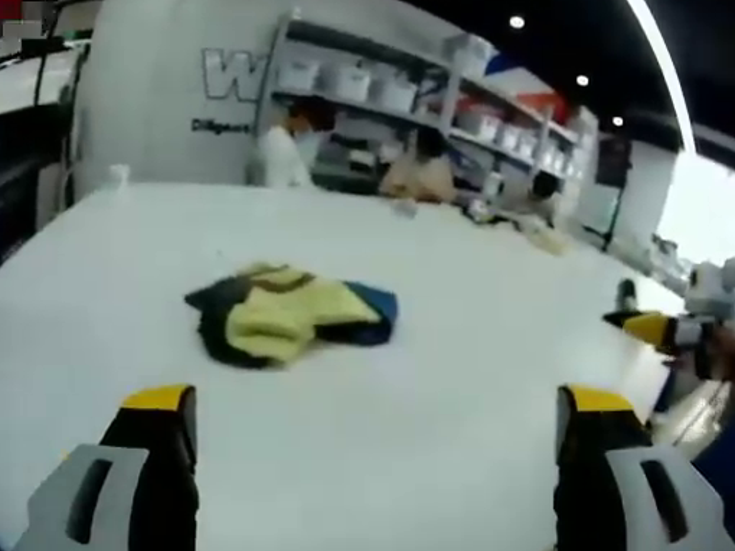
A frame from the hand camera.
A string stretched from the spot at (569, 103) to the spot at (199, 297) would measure 5.465 meters.
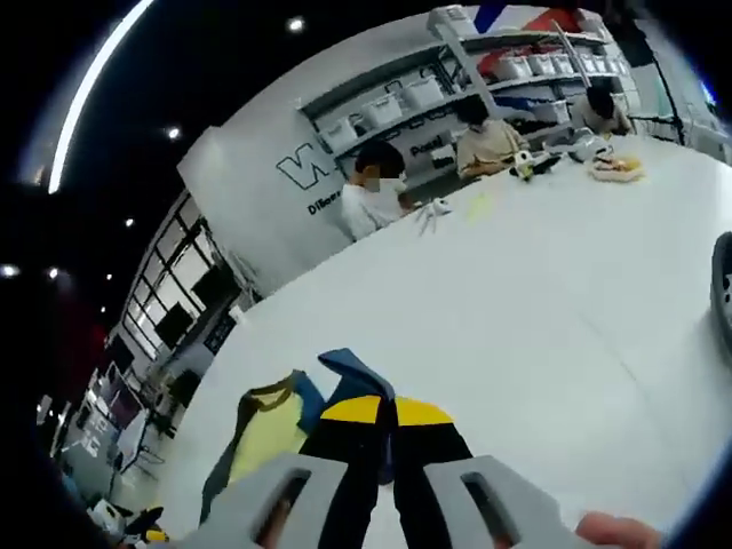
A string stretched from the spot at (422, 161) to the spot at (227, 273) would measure 2.554 meters.
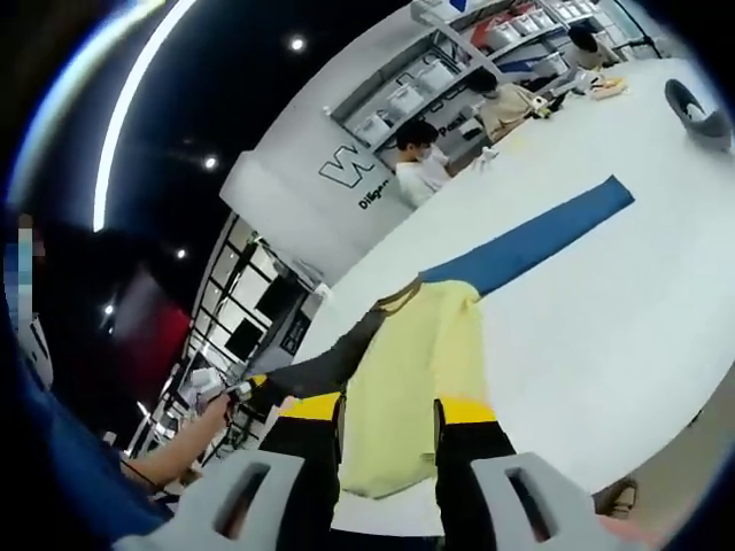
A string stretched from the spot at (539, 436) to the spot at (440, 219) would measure 0.728 meters.
